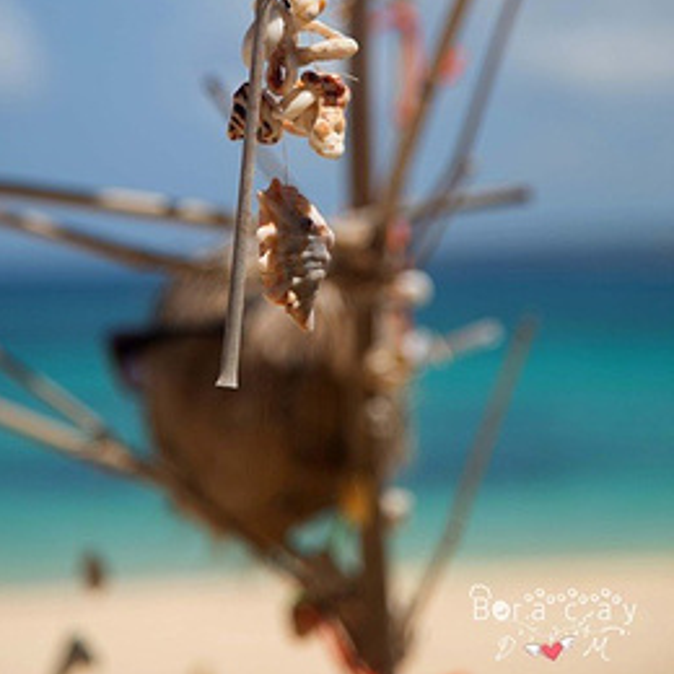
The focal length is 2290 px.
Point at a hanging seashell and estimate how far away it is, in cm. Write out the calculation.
Location: (291, 250)
Endpoints: (278, 180), (304, 330)
Apparent span = √((304 − 278)² + (330 − 180)²) = 152 px
True span ≈ 4.1 cm
Distance from the camera = focal length × true span / apparent span = 2290 × 4.1 / 152 = 61.8 cm
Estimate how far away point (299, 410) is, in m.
1.70
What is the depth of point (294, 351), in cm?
170.6
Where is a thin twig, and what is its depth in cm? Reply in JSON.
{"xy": [247, 185], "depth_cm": 59.5}
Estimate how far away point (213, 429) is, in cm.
168.5
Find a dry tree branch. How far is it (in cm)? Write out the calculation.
Location: (473, 467)
Endpoints: (408, 636), (532, 320)
Apparent span = √((532 − 408)² + (636 − 320)²) = 339 px
True span ≈ 24.7 cm
Distance from the camera = focal length × true span / apparent span = 2290 × 24.7 / 339 = 166.9 cm
